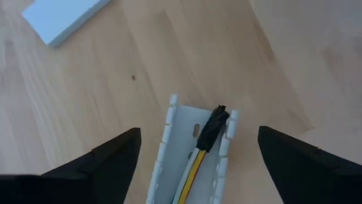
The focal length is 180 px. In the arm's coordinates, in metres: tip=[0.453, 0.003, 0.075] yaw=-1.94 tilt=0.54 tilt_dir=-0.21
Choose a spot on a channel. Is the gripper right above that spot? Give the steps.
Channel: at (176, 141)
Going straight down, the gripper lands at: (199, 136)
Error right in the picture ~ -0.023 m
Error up in the picture ~ -0.005 m
Picture right, in the arm's axes = (cos(yaw), sin(yaw)) = (cos(-1.94), sin(-1.94)) = (-0.361, -0.933)
Picture up, in the arm's axes = (-sin(yaw), cos(yaw)) = (0.933, -0.361)
Move = error right * picture right + error up * picture up = -0.023 * (-0.361, -0.933) + (-0.005) * (0.933, -0.361) = (0.004, 0.023) m
New position = tip + move = (0.453, 0.003) + (0.004, 0.023) = (0.457, 0.026) m
Distance to move = sqrt(0.004**2 + 0.023**2) = 0.023 m
Lined up (within 0.02 m)? 0.023 >= 0.02, so no
